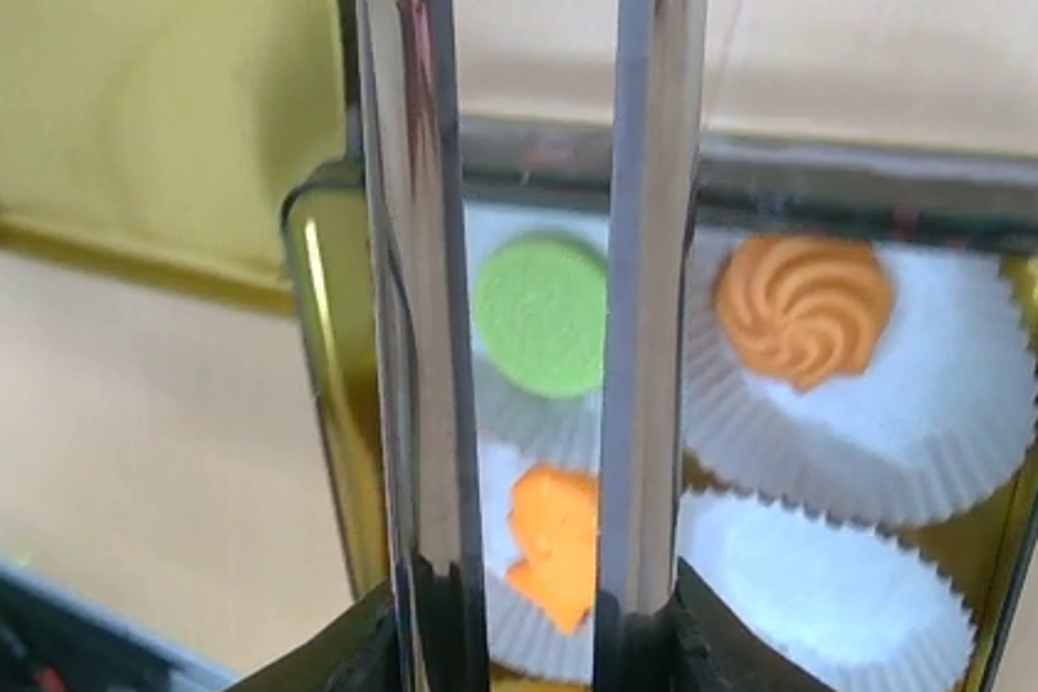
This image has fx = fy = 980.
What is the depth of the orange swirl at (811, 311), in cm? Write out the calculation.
Physical size ≈ 4.0 cm
Endpoints: (714, 287), (884, 330)
Apparent size = √((884 - 714)² + (330 - 287)²) = 175 px
Depth = focal length · physical size / apparent size = 980 · 4.0 / 175 = 22.4 cm
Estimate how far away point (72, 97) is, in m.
0.292
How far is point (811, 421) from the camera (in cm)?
24.6
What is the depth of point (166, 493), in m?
0.381
